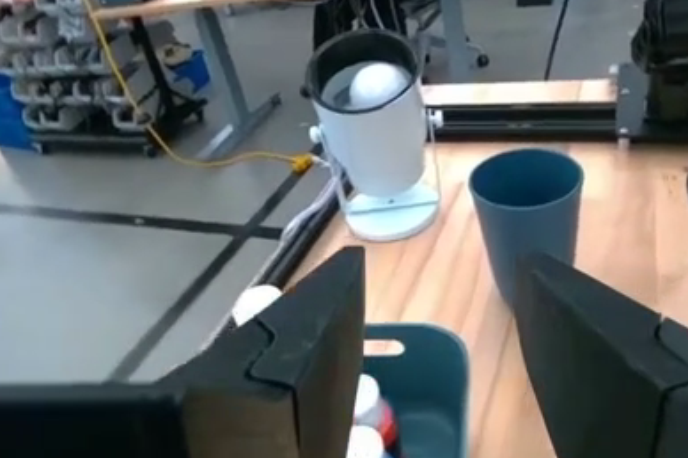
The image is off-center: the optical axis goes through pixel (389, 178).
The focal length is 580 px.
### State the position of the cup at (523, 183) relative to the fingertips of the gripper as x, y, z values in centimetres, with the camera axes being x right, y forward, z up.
10.1, 36.5, 1.4

